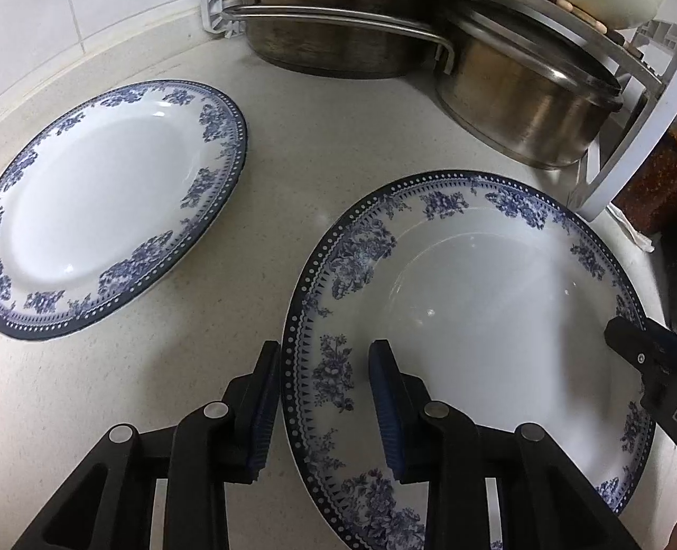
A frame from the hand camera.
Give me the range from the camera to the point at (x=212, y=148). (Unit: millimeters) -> 164 mm
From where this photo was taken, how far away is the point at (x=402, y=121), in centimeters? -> 20.8 cm
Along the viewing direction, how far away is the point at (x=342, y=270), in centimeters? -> 13.0 cm
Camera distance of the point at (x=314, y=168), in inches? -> 6.9 in
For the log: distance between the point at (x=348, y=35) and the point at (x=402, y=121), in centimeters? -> 7.9 cm
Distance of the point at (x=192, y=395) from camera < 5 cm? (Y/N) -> N
